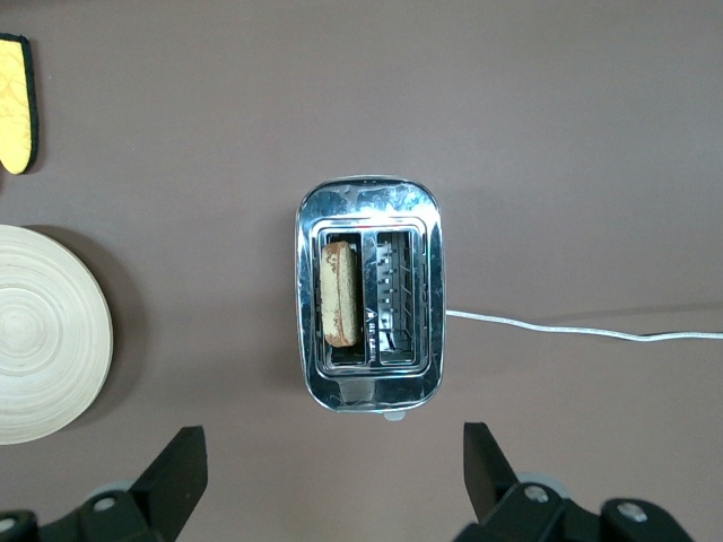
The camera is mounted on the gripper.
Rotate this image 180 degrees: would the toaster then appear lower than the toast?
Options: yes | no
yes
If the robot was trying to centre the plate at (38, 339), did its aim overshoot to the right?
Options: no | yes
yes
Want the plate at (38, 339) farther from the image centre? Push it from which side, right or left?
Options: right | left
right
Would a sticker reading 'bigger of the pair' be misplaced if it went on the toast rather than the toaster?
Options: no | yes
yes
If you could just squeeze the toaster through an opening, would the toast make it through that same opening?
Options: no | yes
yes
